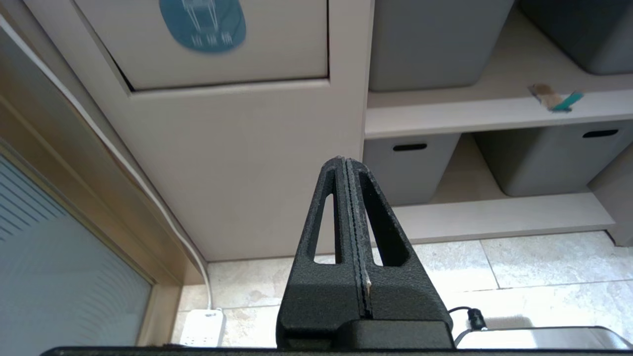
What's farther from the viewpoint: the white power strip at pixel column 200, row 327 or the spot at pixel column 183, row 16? The white power strip at pixel column 200, row 327
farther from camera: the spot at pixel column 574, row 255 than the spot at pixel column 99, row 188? Yes
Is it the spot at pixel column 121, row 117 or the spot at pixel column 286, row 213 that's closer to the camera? The spot at pixel column 121, row 117
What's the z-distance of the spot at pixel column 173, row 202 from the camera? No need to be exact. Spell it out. Six hundred forty-nine millimetres
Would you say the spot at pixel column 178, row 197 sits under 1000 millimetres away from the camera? Yes
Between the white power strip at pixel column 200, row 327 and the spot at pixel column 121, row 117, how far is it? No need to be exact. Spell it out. Five hundred forty-five millimetres
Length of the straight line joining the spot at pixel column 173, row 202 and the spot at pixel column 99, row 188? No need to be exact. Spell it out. One hundred fifty-one millimetres
